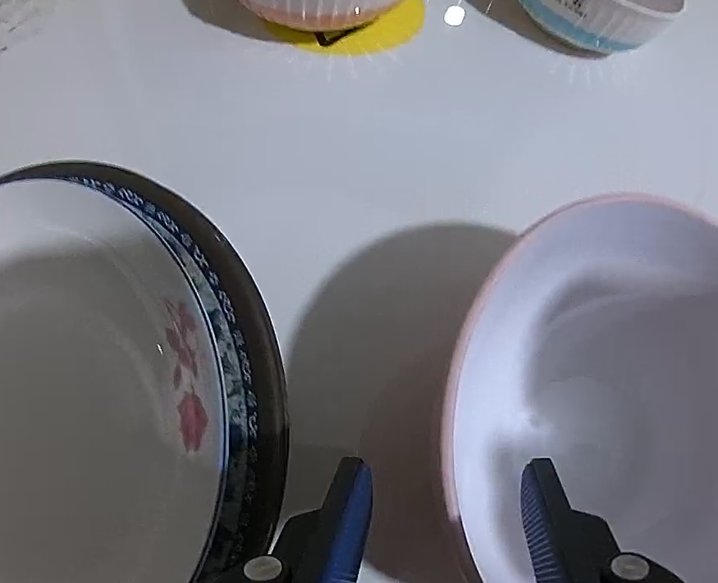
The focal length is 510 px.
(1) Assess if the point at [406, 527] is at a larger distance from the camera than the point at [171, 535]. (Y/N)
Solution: Y
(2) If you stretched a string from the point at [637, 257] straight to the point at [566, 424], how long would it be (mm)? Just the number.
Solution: 69
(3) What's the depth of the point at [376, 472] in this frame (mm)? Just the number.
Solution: 175
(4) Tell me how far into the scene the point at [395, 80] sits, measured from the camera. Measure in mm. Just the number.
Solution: 243
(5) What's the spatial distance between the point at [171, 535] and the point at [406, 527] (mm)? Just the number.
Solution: 84
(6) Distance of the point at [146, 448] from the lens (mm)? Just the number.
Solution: 161
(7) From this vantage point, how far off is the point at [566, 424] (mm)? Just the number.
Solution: 175
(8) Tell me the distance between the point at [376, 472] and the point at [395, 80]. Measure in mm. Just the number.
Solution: 187
